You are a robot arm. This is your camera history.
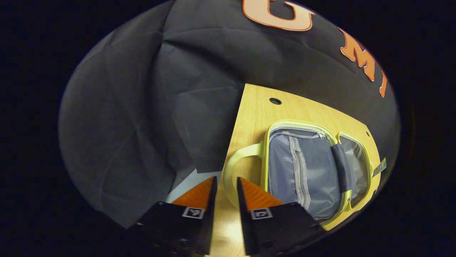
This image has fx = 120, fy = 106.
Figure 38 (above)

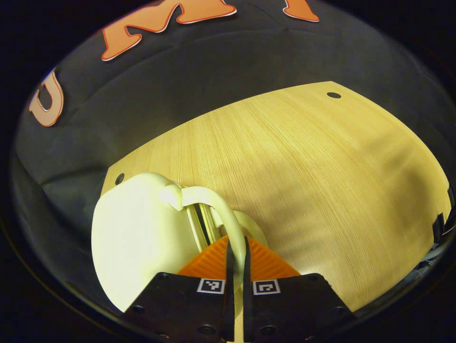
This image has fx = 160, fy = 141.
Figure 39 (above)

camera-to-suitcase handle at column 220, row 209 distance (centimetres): 13.1
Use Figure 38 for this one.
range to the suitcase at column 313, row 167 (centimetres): 21.6
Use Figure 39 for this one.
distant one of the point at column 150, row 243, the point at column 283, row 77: point at column 283, row 77
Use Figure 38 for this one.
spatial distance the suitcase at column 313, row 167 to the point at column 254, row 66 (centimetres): 49.1
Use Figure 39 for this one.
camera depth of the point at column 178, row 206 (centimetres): 14.9
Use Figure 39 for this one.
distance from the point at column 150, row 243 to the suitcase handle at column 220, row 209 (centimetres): 8.5
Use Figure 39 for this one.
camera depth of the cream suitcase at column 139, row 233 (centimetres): 12.9
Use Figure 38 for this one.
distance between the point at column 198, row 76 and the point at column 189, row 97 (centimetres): 12.3
